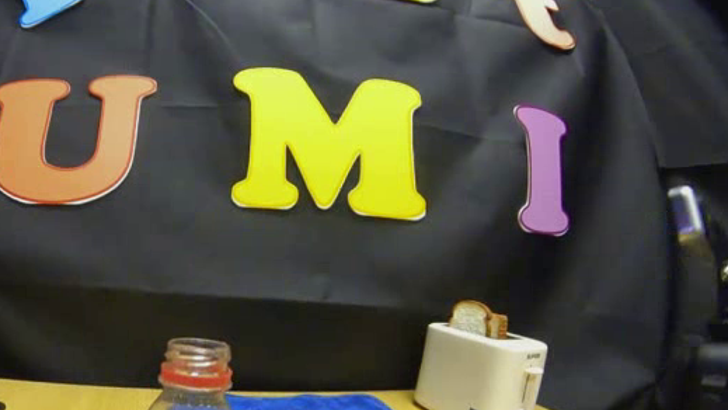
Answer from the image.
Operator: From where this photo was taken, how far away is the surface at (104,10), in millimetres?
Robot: 735 millimetres, roughly.
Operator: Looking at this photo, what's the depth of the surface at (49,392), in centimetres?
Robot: 46.3 centimetres.
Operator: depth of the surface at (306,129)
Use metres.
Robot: That's 0.762 metres.
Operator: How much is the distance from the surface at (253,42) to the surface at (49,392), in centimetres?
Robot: I get 76.7 centimetres.
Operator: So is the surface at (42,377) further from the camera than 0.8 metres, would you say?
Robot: No.
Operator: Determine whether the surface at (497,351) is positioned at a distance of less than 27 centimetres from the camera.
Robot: No.
